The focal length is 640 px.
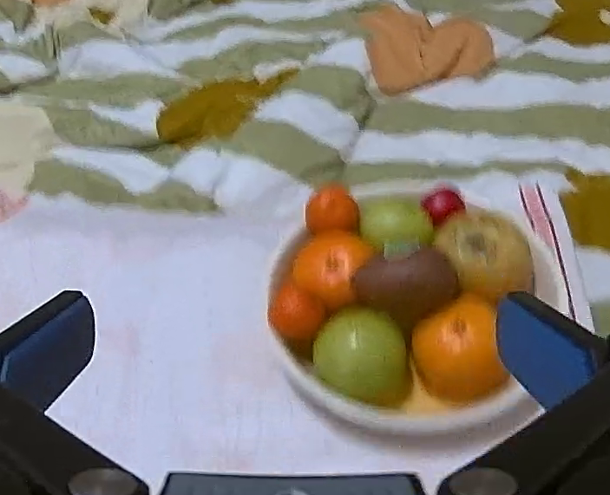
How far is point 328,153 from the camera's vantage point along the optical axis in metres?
0.822

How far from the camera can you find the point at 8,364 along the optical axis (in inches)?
3.73

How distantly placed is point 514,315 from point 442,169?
2.315ft

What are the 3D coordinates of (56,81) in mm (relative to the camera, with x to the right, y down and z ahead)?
(-408, -263, 984)

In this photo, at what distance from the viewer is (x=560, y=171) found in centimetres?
74.7

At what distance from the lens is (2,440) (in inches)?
2.64

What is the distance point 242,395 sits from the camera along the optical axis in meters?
0.404

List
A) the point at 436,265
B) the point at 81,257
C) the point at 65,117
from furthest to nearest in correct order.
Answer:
the point at 65,117 > the point at 81,257 > the point at 436,265

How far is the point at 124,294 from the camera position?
46.3 centimetres

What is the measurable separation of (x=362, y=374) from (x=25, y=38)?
958 millimetres

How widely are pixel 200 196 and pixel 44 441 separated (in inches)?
27.05

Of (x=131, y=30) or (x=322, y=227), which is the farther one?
(x=131, y=30)

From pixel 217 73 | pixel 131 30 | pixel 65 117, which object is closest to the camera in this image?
pixel 65 117

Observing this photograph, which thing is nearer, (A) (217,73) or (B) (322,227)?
(B) (322,227)

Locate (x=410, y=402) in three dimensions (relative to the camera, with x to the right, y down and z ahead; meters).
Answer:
(0.064, 0.096, 0.385)

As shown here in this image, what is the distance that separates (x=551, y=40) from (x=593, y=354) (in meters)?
1.036

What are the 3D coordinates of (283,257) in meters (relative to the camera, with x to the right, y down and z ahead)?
(-0.015, 0.006, 0.440)

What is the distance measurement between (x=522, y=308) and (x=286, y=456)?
28.2 cm

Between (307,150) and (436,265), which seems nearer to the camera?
(436,265)

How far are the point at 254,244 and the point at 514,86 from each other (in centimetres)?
60.1

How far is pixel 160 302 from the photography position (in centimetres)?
45.9

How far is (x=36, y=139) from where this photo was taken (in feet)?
2.844

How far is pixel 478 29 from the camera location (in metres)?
0.974
